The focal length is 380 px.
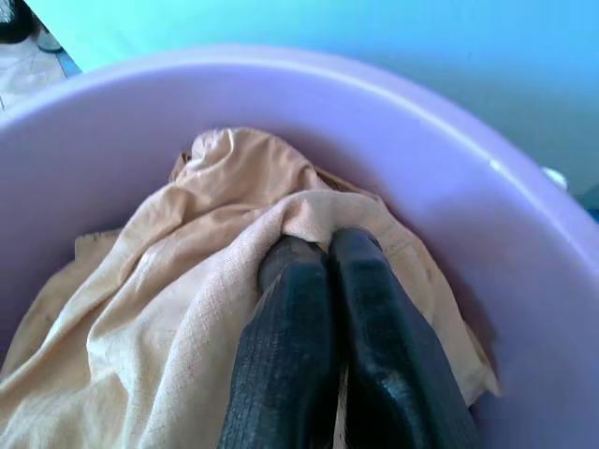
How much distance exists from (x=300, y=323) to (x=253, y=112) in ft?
0.43

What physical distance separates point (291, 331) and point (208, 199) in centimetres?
10.6

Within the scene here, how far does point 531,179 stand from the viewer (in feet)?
0.40

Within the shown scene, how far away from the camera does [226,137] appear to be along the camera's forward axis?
0.17m

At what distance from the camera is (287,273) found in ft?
0.23

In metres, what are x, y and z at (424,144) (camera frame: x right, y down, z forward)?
(0.047, -0.028, 0.143)

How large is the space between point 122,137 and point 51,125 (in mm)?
28

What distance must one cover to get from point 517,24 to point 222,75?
0.413 ft

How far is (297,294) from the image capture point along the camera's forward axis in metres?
0.07

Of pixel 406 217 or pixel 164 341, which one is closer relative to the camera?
pixel 164 341

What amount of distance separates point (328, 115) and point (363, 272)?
0.11 m

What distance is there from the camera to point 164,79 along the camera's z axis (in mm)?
164

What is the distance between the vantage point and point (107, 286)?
145 mm

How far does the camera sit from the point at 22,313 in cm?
20.2

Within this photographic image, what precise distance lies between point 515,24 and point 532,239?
0.311ft

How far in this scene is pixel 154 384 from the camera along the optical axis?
0.327ft

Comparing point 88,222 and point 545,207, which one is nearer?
point 545,207

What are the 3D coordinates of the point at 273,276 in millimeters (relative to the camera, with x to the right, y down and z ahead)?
(-6, 12, 82)

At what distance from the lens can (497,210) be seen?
13.4 cm

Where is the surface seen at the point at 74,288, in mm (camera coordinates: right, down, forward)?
(-114, 35, 192)

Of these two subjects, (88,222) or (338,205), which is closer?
(338,205)
